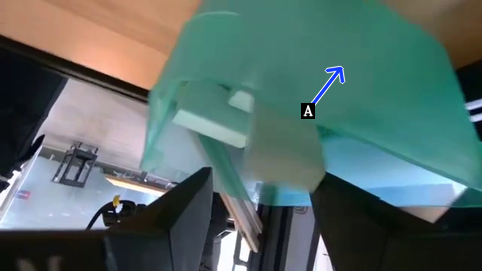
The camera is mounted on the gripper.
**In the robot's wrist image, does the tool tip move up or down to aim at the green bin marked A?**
Go up.

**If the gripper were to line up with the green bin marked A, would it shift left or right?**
Right.

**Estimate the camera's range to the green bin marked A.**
The green bin marked A sits about 9 cm away.

